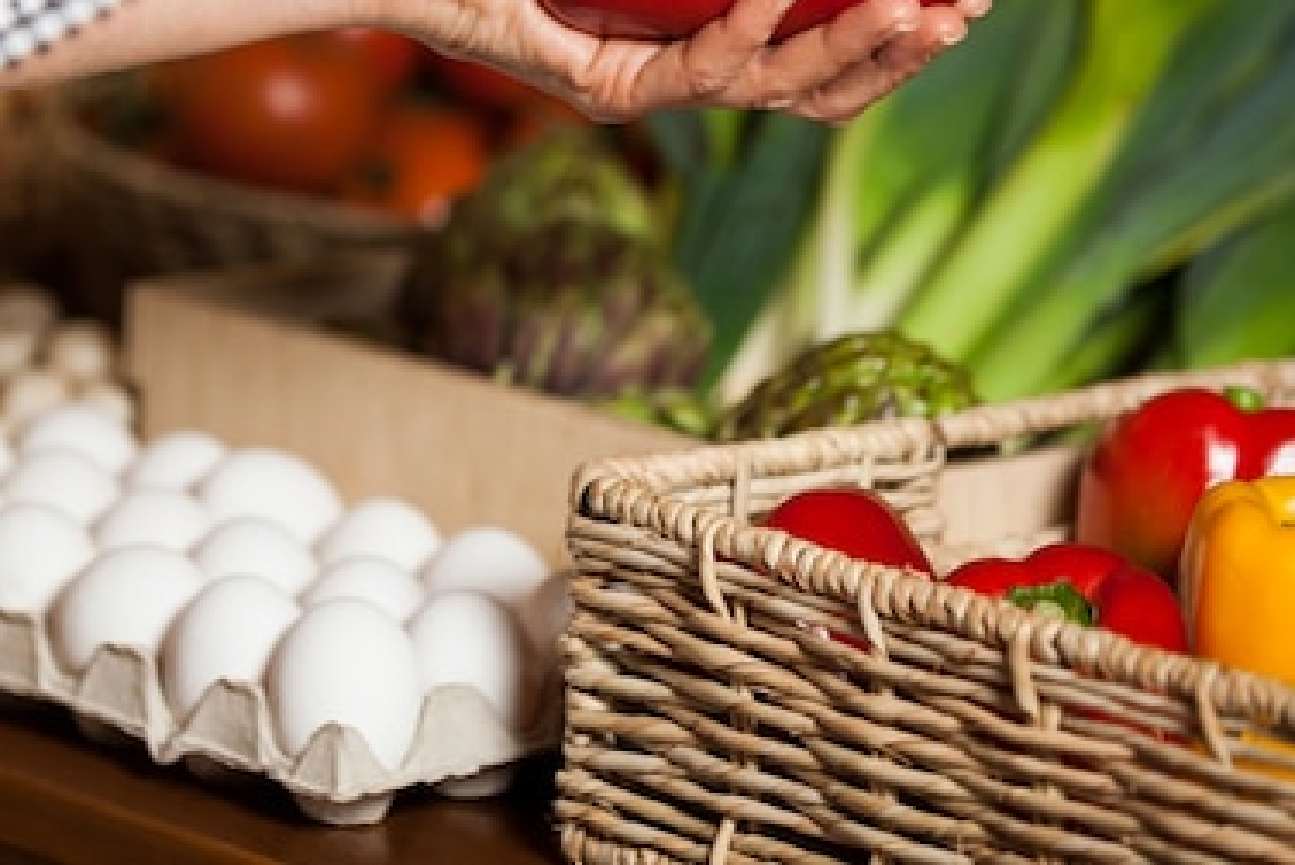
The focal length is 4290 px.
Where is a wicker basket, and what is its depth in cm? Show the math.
Position in the image: (187, 208)
Edge pixels: (53, 177), (411, 239)
Size in the image = √((411 - 53)² + (239 - 177)²) = 363 px
Real size ≈ 16.3 cm
Distance from the camera = focal length · real size / size in the image = 4290 · 16.3 / 363 = 192.6 cm
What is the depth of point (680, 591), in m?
1.31
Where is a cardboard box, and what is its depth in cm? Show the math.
Position in the image: (363, 391)
Edge pixels: (129, 308), (687, 446)
Size in the image = √((687 - 129)² + (446 - 308)²) = 575 px
Real size ≈ 21.8 cm
Distance from the camera = focal length · real size / size in the image = 4290 · 21.8 / 575 = 162.6 cm
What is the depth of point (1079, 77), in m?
1.77
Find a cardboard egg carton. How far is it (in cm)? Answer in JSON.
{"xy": [136, 687], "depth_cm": 140.3}
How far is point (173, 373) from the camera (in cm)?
168.9
